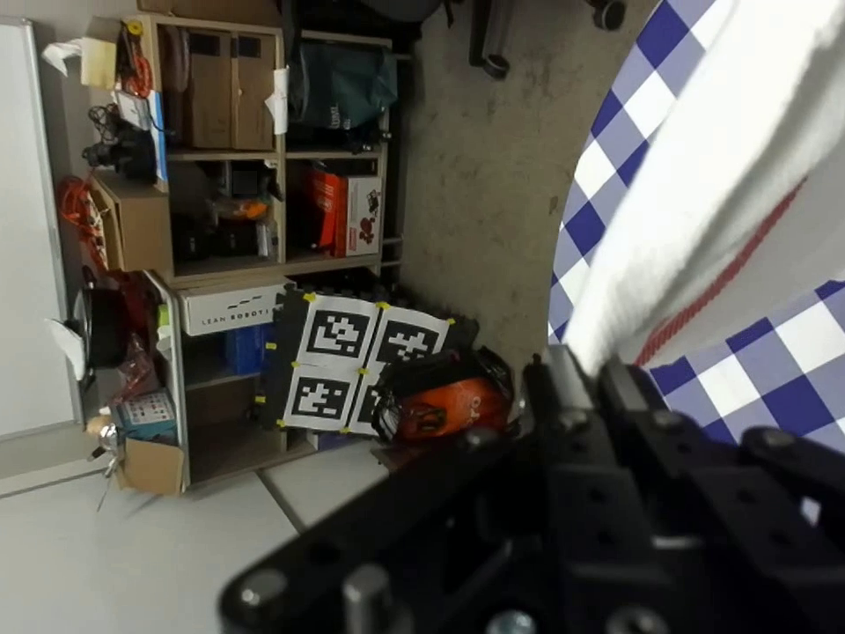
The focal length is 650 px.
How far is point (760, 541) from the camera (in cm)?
8.9
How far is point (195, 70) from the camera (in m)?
1.785
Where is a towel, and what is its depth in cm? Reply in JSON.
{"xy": [801, 55], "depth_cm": 11.9}
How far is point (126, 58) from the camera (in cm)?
169.8
